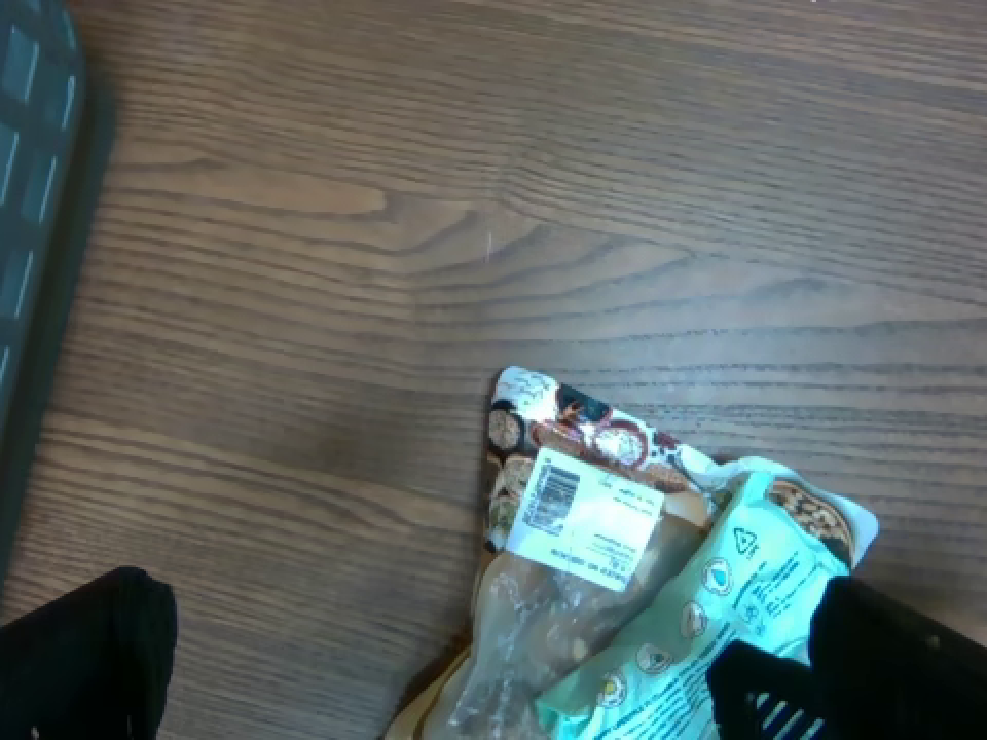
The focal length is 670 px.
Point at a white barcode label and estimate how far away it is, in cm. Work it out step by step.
Pixel: (589, 512)
Endpoints: (524, 498), (647, 544)
Span in the image = sqrt((647 - 524)**2 + (544 - 498)**2) = 131 px
Real span ~ 4.8 cm
Depth = focal length * real span / span in the image = 670 * 4.8 / 131 = 24.5 cm
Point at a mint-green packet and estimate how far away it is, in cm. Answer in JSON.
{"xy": [743, 595], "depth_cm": 22.8}
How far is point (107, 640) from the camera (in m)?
0.083
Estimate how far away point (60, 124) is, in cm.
23.9
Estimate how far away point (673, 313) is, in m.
0.275
